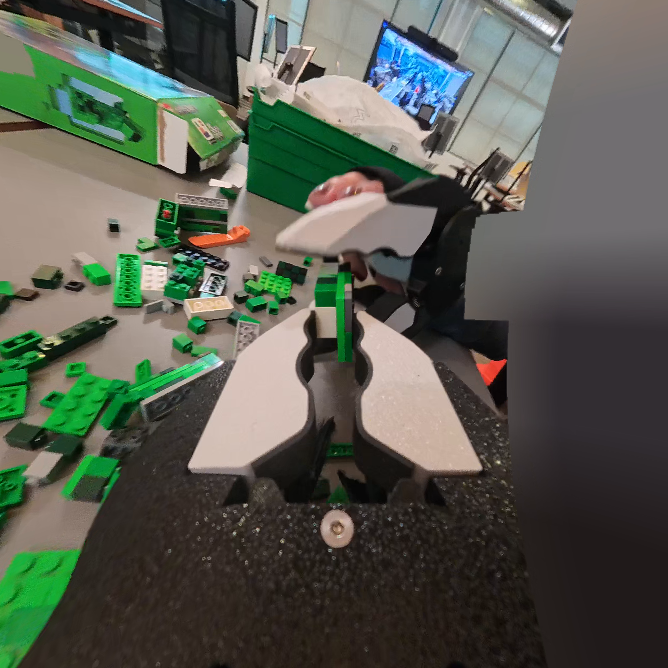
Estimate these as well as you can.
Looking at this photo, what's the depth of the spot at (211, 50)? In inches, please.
60.2
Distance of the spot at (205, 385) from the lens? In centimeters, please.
8.5
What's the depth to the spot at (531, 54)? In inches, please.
190.7
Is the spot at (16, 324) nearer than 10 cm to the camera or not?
no
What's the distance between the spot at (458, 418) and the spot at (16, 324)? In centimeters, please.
23.9
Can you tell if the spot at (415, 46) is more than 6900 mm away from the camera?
no
